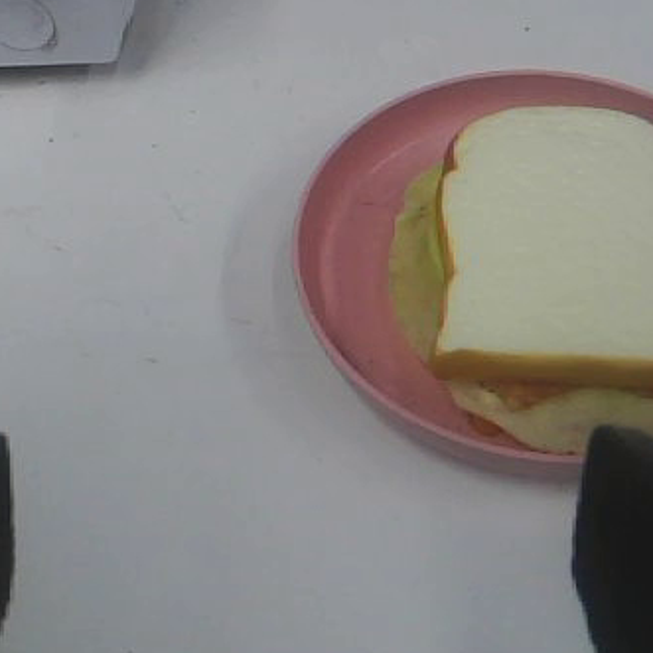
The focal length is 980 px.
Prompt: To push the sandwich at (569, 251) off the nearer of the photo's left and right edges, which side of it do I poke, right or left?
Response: left

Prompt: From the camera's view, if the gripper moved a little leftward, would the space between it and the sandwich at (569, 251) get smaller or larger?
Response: larger

